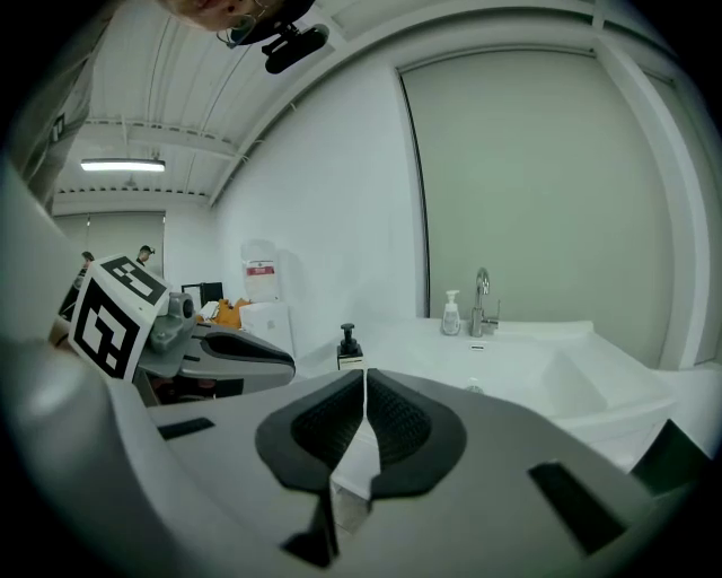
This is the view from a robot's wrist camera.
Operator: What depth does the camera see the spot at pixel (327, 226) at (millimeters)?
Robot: ~988mm
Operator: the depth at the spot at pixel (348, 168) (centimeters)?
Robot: ~86.9cm
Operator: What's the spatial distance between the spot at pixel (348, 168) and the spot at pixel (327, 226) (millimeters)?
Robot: ~361mm
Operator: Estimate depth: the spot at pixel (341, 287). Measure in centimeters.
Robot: ~97.3cm
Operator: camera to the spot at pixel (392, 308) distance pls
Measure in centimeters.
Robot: ~80.9cm
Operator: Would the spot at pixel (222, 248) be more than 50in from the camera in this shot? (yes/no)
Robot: yes
